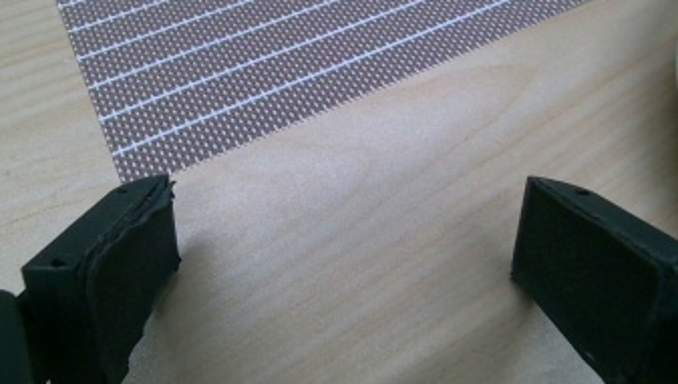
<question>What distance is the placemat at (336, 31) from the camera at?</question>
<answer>13.9 centimetres</answer>
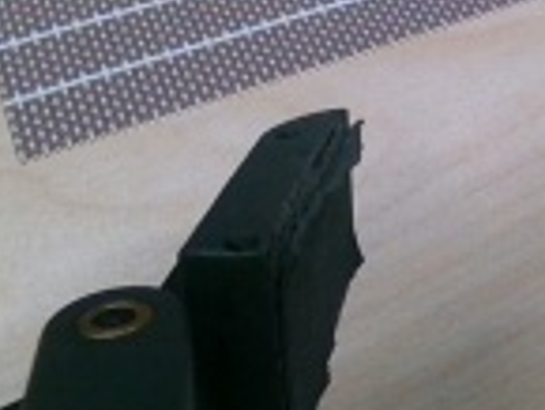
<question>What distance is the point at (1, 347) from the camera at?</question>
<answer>14.0 centimetres</answer>
